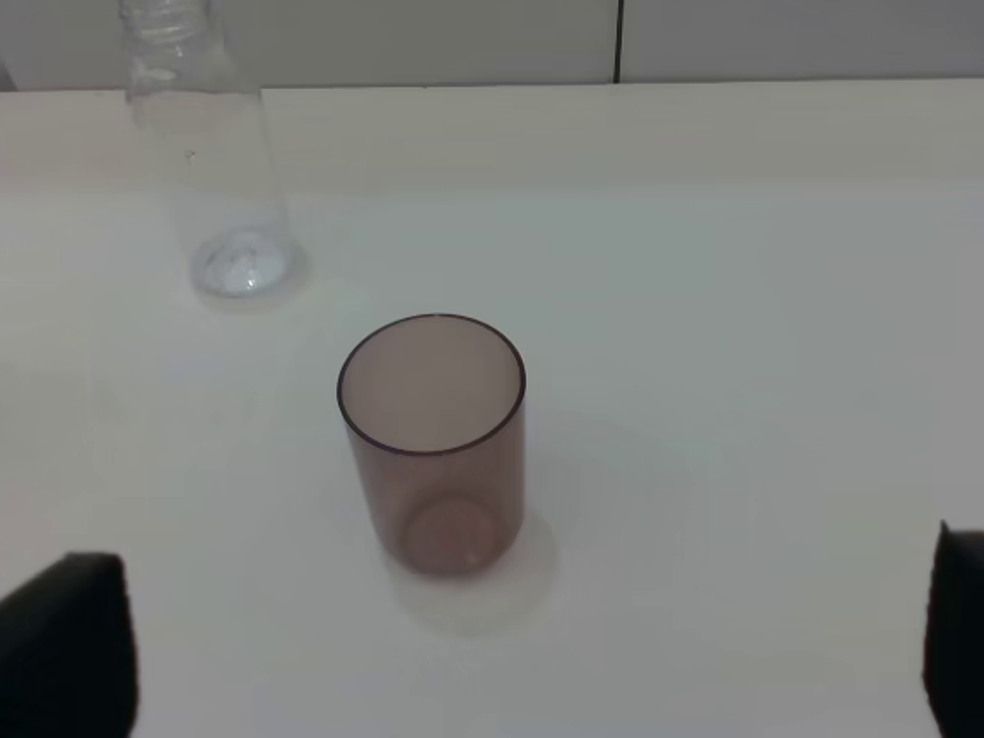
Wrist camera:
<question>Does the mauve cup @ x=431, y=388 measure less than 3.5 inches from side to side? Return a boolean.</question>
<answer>true</answer>
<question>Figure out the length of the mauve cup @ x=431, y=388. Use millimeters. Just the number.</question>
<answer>104</answer>
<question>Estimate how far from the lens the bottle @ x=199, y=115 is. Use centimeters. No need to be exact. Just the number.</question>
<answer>50</answer>
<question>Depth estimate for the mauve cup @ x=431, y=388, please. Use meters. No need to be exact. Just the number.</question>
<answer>0.42</answer>
